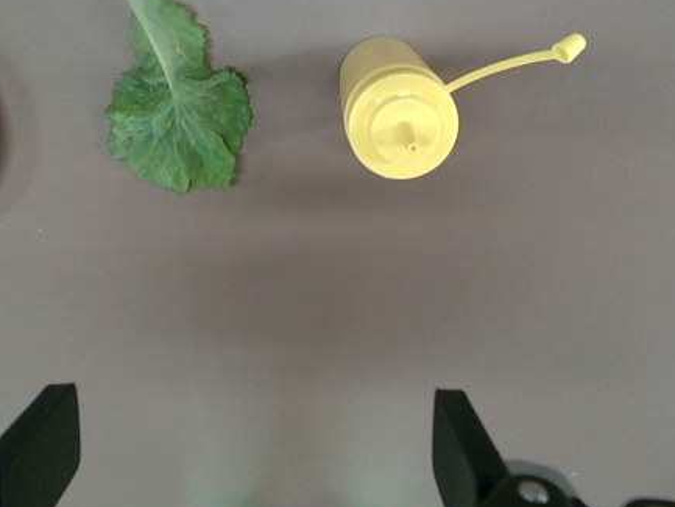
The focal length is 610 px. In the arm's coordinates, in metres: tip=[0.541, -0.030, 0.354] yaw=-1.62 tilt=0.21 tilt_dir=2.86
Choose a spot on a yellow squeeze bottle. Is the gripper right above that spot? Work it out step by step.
Yellow squeeze bottle: pixel (399, 109)
Going straight down, the gripper lands at: (304, 117)
Error right in the image: about 0.057 m
Error up in the image: about 0.042 m
Image right, in the arm's axes = (cos(yaw), sin(yaw)) = (cos(-1.62), sin(-1.62)) = (-0.049, -0.999)
Image up, in the arm's axes = (-sin(yaw), cos(yaw)) = (0.999, -0.049)
Move = error right * image right + error up * image up = 0.057 * (-0.049, -0.999) + 0.042 * (0.999, -0.049) = (0.039, -0.059) m
Target = tip + move = (0.541, -0.030) + (0.039, -0.059) = (0.580, -0.089) m
Length of the move = sqrt(0.039^2 + (-0.059)^2) = 0.071 m
Lined up (within 0.02 m)? 0.071 >= 0.02, so no
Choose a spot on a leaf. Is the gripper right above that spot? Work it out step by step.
Leaf: pixel (181, 116)
Going straight down, the gripper lands at: (304, 117)
Error right in the image: about -0.097 m
Error up in the image: about 0.006 m
Image right, in the arm's axes = (cos(yaw), sin(yaw)) = (cos(-1.62), sin(-1.62)) = (-0.049, -0.999)
Image up, in the arm's axes = (-sin(yaw), cos(yaw)) = (0.999, -0.049)
Move = error right * image right + error up * image up = -0.097 * (-0.049, -0.999) + 0.006 * (0.999, -0.049) = (0.011, 0.097) m
Target = tip + move = (0.541, -0.030) + (0.011, 0.097) = (0.552, 0.067) m
Length of the move = sqrt(0.011^2 + 0.097^2) = 0.098 m
Lined up (within 0.02 m)? 0.098 >= 0.02, so no
